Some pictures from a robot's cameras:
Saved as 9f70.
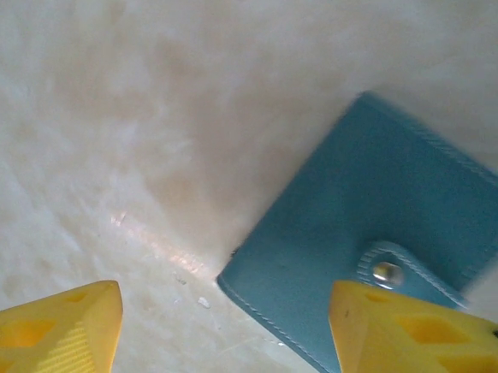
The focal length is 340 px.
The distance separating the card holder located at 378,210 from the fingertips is seven centimetres.
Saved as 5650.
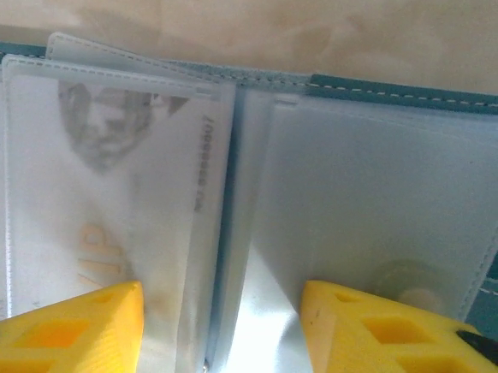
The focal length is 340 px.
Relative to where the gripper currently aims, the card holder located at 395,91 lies four centimetres right and six centimetres up.
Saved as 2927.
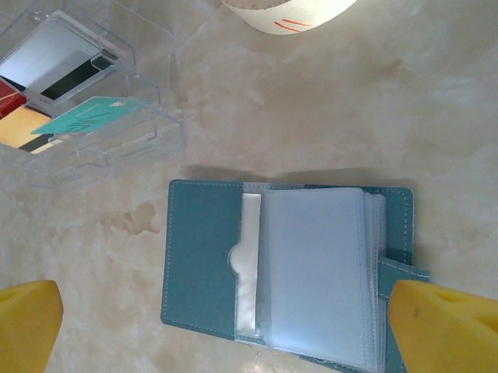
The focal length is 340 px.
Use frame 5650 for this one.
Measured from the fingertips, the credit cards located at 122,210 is four centimetres away.
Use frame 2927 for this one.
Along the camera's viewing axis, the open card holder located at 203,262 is twenty-four centimetres out.
